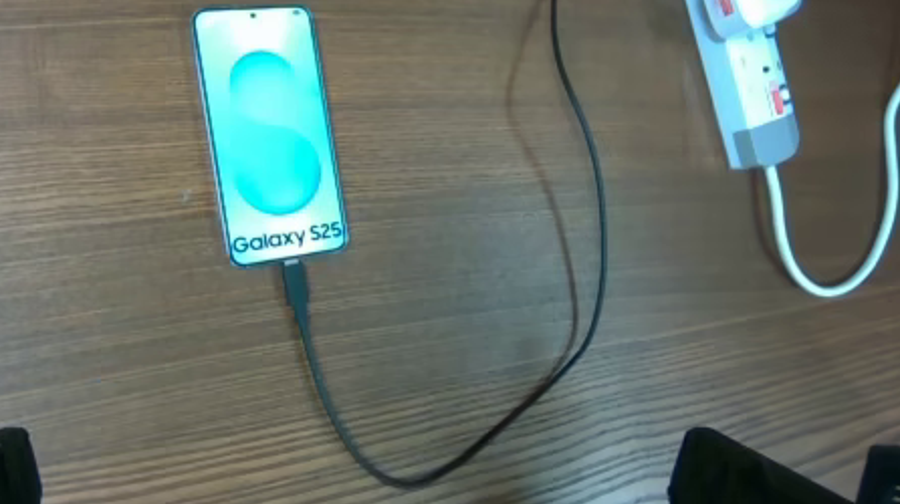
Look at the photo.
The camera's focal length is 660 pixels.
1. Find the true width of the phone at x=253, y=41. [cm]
I'd say 6.9 centimeters.
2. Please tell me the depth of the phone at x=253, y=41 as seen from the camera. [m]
About 0.373 meters.
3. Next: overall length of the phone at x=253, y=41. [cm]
About 14.4 centimeters.
